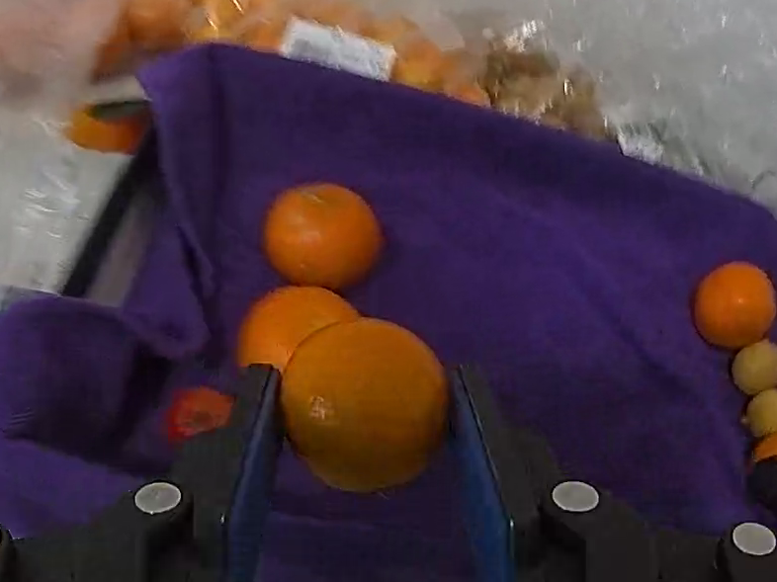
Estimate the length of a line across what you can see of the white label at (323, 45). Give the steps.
Physical size ~ 5.8 cm
Edge pixels: (283, 35), (392, 64)
Size in pixels = sqrt((392 - 283)**2 + (64 - 35)**2) = 113 px
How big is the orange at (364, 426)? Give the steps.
Physical size ~ 3.3 cm
Edge pixels: (364, 317), (364, 491)
Size in pixels = 491 - 317 = 174 px
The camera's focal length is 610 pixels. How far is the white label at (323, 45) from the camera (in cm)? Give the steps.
Depth = focal length * physical size / size in pixels = 610 * 5.8 / 113 = 31.3 cm
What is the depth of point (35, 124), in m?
0.210
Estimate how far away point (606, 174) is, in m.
0.289
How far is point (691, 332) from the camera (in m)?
0.255
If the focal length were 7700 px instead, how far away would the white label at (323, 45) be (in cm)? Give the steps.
Depth = focal length * physical size / size in pixels = 7700 * 5.8 / 113 = 395.2 cm
